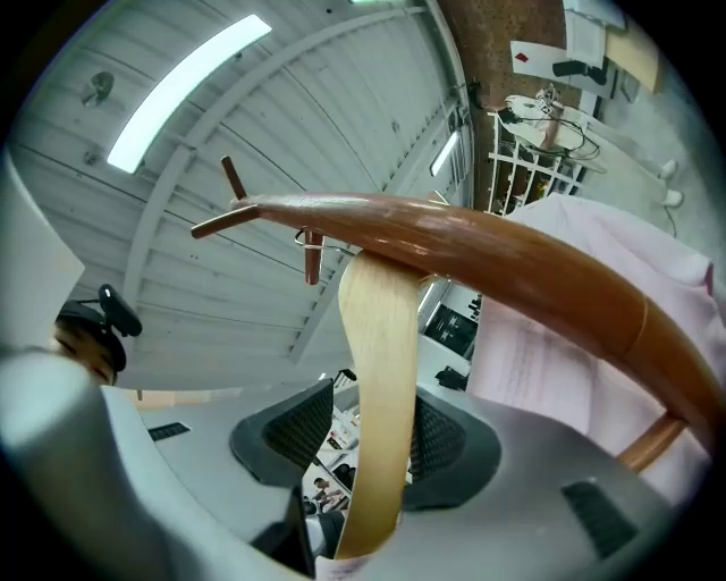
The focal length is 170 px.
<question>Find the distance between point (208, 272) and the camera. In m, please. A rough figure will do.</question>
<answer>1.2</answer>
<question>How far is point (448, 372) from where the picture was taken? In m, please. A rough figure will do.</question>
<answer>3.0</answer>
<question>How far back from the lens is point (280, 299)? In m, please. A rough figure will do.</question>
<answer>1.9</answer>
